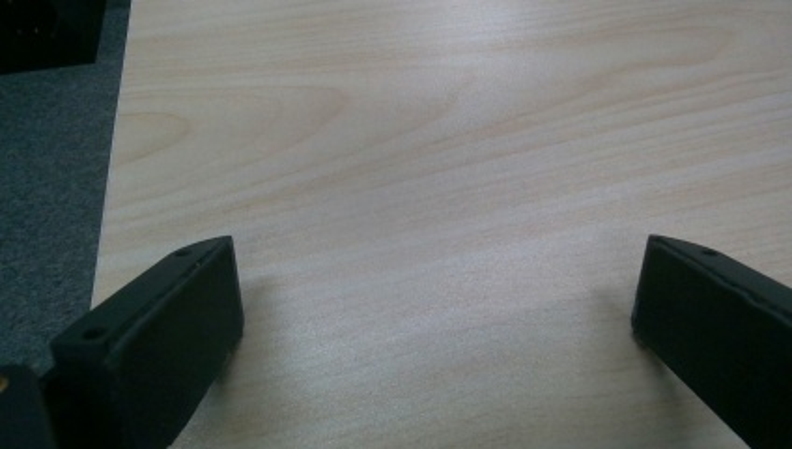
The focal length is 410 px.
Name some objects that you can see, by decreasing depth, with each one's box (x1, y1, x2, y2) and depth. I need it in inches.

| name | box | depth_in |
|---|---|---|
| black object | [631, 236, 792, 449] | 2.8 |
| black object | [0, 238, 243, 449] | 2.4 |

